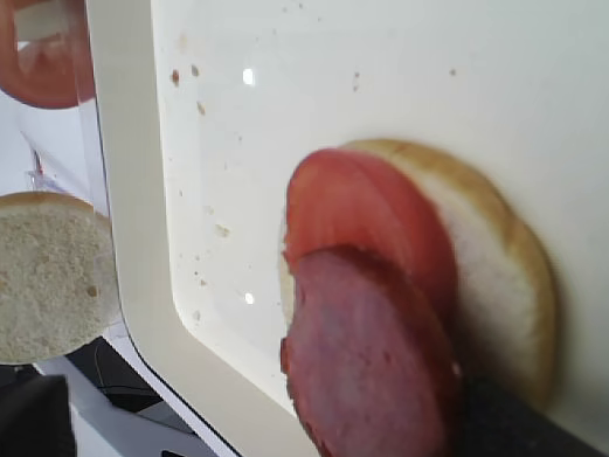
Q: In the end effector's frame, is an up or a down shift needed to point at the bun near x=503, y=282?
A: up
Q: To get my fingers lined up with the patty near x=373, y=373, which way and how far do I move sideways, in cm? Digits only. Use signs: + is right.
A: 2.4
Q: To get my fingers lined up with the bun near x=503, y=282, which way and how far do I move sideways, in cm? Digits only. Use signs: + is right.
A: 5.1
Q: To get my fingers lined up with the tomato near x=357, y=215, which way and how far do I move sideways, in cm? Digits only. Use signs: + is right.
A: 2.2
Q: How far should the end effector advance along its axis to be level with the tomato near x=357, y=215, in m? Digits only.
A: 0.032
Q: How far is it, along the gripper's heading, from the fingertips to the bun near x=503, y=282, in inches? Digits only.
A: 0.5
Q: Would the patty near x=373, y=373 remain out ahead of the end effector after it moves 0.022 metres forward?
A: No.
